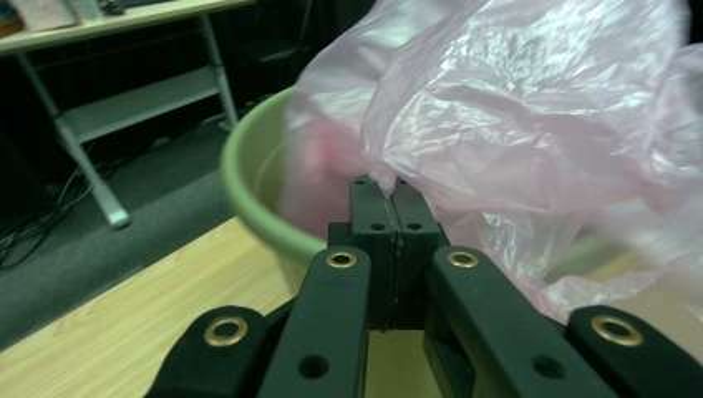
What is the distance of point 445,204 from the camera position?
0.380ft

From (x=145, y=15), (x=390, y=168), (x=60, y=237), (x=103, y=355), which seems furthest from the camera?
(x=60, y=237)

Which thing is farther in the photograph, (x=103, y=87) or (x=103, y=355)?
(x=103, y=87)

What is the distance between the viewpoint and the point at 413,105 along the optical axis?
13.1cm

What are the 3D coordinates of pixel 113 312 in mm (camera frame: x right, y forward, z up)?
(-235, 353, -112)

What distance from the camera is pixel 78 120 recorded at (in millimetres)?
1522

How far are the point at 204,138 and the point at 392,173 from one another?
83.64 inches

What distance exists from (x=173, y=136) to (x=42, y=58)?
704mm

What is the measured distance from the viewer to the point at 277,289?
36.2cm

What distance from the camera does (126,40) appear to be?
5.310 feet

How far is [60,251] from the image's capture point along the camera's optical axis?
1.371 m

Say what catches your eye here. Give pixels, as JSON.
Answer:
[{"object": "green bucket", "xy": [249, 194]}]

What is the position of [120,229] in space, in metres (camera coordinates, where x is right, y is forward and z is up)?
(-0.939, 1.451, -0.124)

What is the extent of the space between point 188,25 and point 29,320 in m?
1.414

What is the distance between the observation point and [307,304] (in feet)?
0.204

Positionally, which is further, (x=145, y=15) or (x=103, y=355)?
(x=145, y=15)

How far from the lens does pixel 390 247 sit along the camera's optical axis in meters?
0.085

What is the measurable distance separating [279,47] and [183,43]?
0.476m
